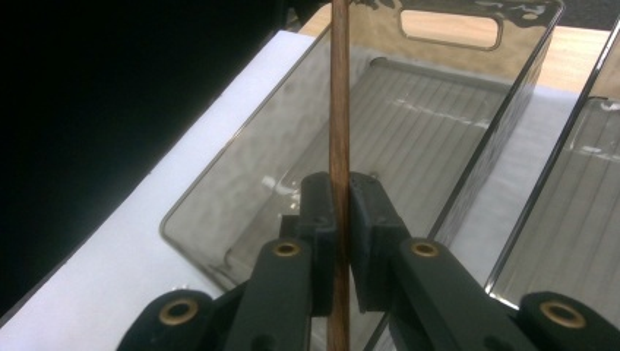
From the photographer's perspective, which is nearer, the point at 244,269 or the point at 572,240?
the point at 572,240

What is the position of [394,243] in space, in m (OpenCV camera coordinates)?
(0.019, 0.015, 0.072)

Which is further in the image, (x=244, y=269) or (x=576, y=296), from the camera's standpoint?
(x=244, y=269)

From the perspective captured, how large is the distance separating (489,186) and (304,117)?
0.517 feet

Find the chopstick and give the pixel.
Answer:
(338, 88)

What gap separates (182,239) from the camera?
0.731ft

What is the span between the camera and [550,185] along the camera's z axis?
21.4 centimetres

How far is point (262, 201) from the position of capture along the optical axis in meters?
0.284

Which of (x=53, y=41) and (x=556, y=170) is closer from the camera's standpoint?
(x=556, y=170)

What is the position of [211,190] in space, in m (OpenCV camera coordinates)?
(-0.073, 0.011, 0.235)

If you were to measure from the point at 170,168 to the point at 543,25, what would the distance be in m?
0.357

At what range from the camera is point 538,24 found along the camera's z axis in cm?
21.6

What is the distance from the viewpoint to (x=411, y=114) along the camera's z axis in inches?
11.11

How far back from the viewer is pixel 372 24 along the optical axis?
0.991 feet

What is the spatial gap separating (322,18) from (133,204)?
0.337 metres

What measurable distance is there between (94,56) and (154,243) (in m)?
0.453

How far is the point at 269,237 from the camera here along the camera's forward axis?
267 millimetres

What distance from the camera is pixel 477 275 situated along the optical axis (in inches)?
7.92
